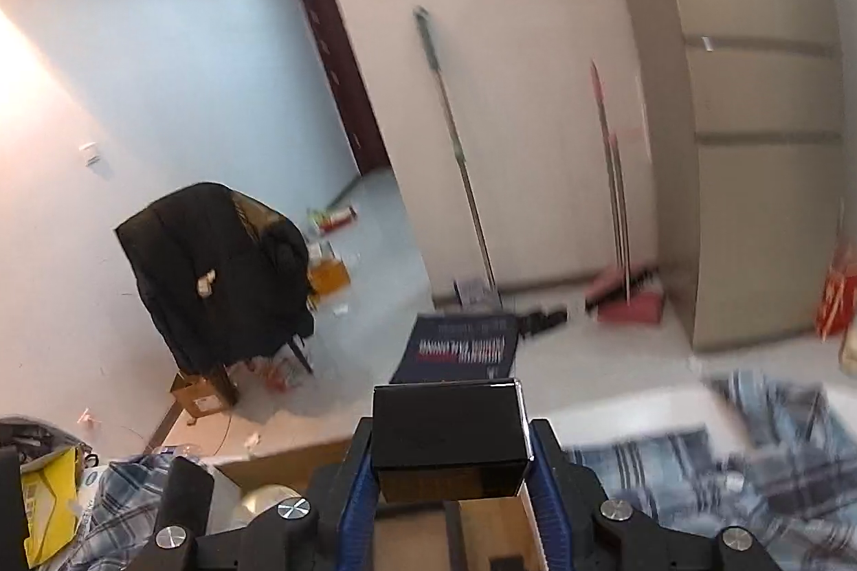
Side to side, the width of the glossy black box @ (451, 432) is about 4 cm.
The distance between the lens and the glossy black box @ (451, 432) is 10 cm.
